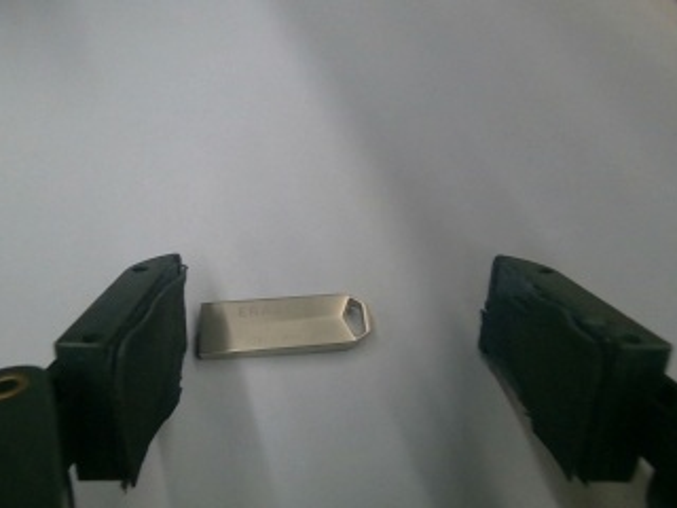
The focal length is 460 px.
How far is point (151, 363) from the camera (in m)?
0.074
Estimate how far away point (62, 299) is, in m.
0.110
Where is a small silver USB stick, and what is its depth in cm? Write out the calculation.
Position in the image: (284, 324)
Opposite edges: (198, 331), (371, 320)
Apparent span = sqrt((371 - 198)^2 + (331 - 320)^2) = 173 px
Actual span ≈ 4.0 cm
Depth = focal length * actual span / apparent span = 460 * 4.0 / 173 = 10.6 cm
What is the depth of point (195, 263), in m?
0.115
